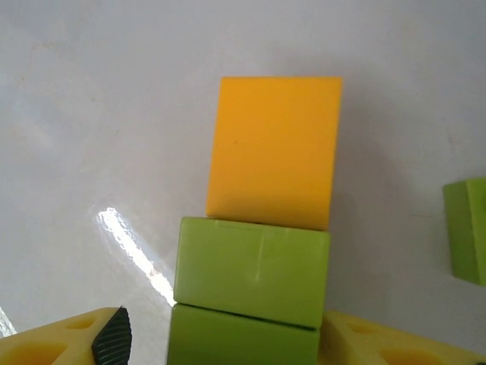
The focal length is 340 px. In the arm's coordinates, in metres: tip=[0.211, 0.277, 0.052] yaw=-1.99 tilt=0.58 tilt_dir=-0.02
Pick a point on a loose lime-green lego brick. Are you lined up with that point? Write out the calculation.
Loose lime-green lego brick: pixel (470, 228)
Going straight down, the gripper lands at: (221, 324)
Gap right in the picture ≈ 0.071 m
Gap up in the picture ≈ 0.027 m
Picture right, in the arm's axes = (cos(yaw), sin(yaw)) = (cos(-1.99), sin(-1.99)) = (-0.407, -0.913)
Picture up, in the arm's axes = (-sin(yaw), cos(yaw)) = (0.913, -0.407)
Move = gap right × picture right + gap up × picture up = 0.071 × (-0.407, -0.913) + 0.027 × (0.913, -0.407) = (-0.004, -0.076) m
Target = tip + move = (0.211, 0.277) + (-0.004, -0.076) = (0.207, 0.201) m
Distance to move = √((-0.004)² + (-0.076)²) = 0.076 m
Lined up (within 0.02 m)? 0.076 ≥ 0.02, so no
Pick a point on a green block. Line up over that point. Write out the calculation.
Green block: pixel (252, 269)
Going straight down, the gripper lands at: (221, 324)
Gap right in the picture ≈ 0.012 m
Gap up in the picture ≈ 0.017 m
Picture right, in the arm's axes = (cos(yaw), sin(yaw)) = (cos(-1.99), sin(-1.99)) = (-0.407, -0.913)
Picture up, in the arm's axes = (-sin(yaw), cos(yaw)) = (0.913, -0.407)
Move = gap right × picture right + gap up × picture up = 0.012 × (-0.407, -0.913) + 0.017 × (0.913, -0.407) = (0.011, -0.018) m
Target = tip + move = (0.211, 0.277) + (0.011, -0.018) = (0.222, 0.259) m
Distance to move = √(0.011² + (-0.018)²) = 0.021 m
Already lined up (within 0.02 m)? 0.021 ≥ 0.02, so no
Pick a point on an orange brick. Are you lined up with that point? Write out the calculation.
Orange brick: pixel (274, 163)
Going straight down, the gripper lands at: (221, 324)
Gap right in the picture ≈ 0.016 m
Gap up in the picture ≈ 0.043 m
Picture right, in the arm's axes = (cos(yaw), sin(yaw)) = (cos(-1.99), sin(-1.99)) = (-0.407, -0.913)
Picture up, in the arm's axes = (-sin(yaw), cos(yaw)) = (0.913, -0.407)
Move = gap right × picture right + gap up × picture up = 0.016 × (-0.407, -0.913) + 0.043 × (0.913, -0.407) = (0.033, -0.032) m
Target = tip + move = (0.211, 0.277) + (0.033, -0.032) = (0.244, 0.245) m
Distance to move = √(0.033² + (-0.032)²) = 0.046 m
Lined up (within 0.02 m)? 0.046 ≥ 0.02, so no
